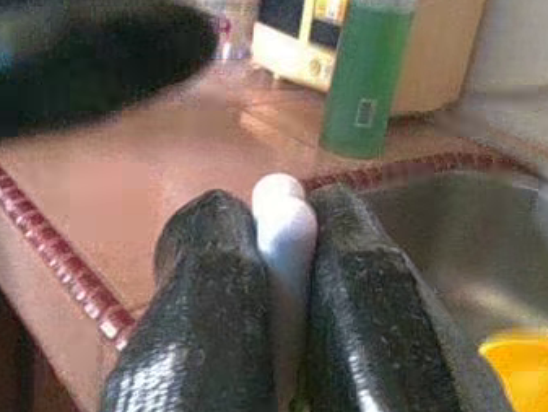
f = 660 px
relative depth pixel column 356, row 162 wrt pixel column 300, row 259: 51.9 centimetres
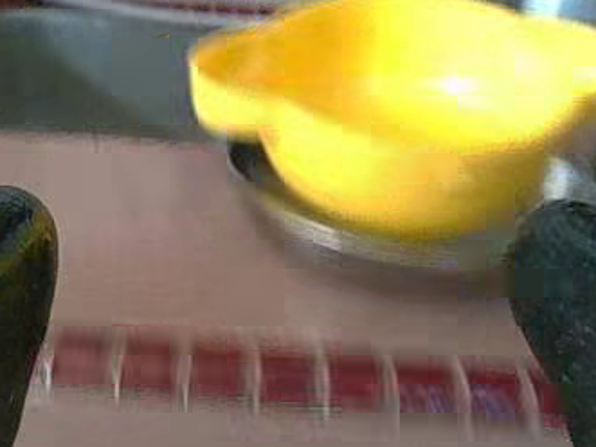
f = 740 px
relative depth pixel column 415, row 24 wrt pixel column 182, row 384: 8.3 centimetres
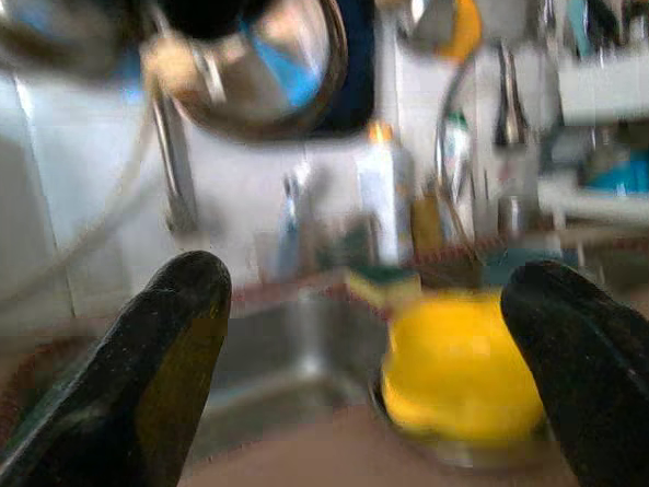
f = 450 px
relative depth pixel column 479, row 93 wrt pixel column 595, row 335: 82.0 centimetres
